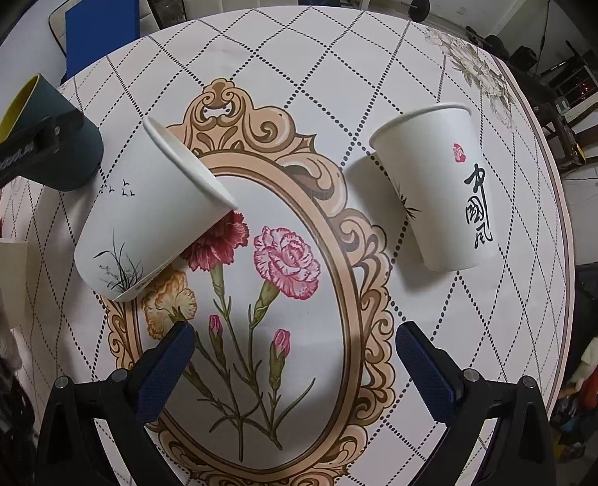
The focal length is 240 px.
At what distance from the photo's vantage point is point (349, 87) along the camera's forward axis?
0.167 m

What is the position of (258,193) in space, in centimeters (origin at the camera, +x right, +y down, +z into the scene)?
(-2.6, -3.2, 15.2)

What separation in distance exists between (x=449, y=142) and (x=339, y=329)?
0.415 ft

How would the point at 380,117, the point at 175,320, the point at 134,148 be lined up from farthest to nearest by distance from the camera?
the point at 380,117, the point at 175,320, the point at 134,148

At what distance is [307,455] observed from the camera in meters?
0.131

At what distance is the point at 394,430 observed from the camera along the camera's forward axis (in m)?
0.138

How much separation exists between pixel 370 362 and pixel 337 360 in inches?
0.92

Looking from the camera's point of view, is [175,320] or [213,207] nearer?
[213,207]

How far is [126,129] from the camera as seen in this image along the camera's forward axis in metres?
0.152

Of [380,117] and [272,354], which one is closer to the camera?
[272,354]

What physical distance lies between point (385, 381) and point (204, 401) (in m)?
0.129

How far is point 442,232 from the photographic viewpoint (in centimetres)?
11.1

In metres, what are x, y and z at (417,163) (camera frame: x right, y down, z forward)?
(0.060, -0.041, 0.108)

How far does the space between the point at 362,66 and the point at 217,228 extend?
18.9cm

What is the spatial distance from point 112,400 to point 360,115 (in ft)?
0.706

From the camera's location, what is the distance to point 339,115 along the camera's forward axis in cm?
16.2

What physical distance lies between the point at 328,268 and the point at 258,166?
8.1 cm

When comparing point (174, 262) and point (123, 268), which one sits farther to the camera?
point (174, 262)

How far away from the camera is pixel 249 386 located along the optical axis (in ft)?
0.447

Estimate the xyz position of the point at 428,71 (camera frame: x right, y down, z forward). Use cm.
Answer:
(13.5, -18.2, 17.8)

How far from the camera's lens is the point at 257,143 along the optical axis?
156 mm

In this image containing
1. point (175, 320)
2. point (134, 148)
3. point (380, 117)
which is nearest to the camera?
point (134, 148)

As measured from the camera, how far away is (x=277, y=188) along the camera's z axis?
15.4 centimetres
